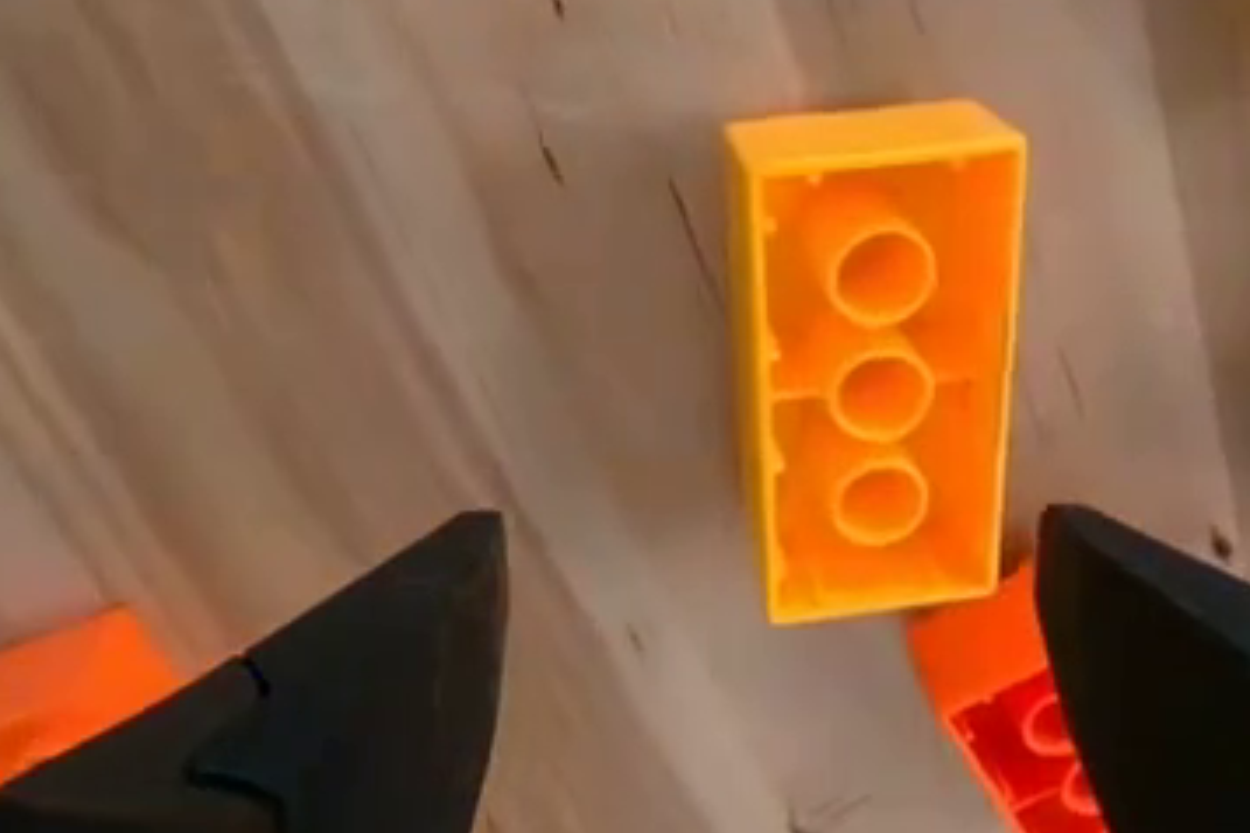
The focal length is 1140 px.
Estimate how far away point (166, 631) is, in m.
0.170
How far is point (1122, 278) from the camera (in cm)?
16.5
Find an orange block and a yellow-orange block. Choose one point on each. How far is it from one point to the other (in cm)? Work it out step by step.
Orange block: at (29, 701), depth ≈ 15.3 cm
Yellow-orange block: at (877, 194), depth ≈ 13.5 cm
Difference across the image ≈ 13.0 cm
Depth difference = 15.3 - 13.5 = 1.8 cm
Total distance = sqrt(difference across the image^2 + depth difference^2) = sqrt(13.0^2 + 1.8^2) = 13.1 cm
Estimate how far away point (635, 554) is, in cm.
17.5
